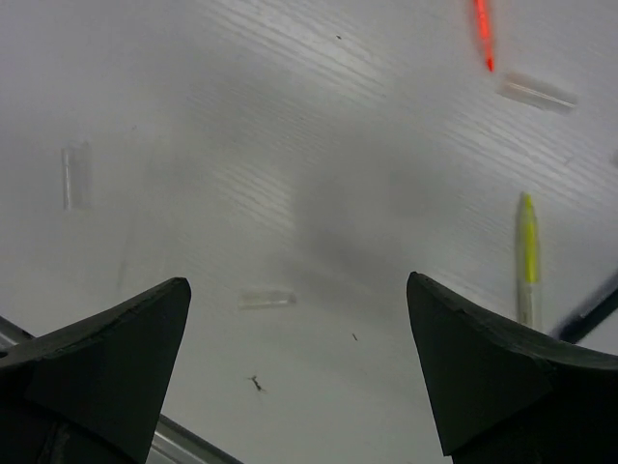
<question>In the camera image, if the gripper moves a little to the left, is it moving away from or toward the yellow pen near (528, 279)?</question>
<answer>Away from.</answer>
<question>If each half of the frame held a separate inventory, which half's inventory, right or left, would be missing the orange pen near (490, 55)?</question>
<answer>Left.</answer>
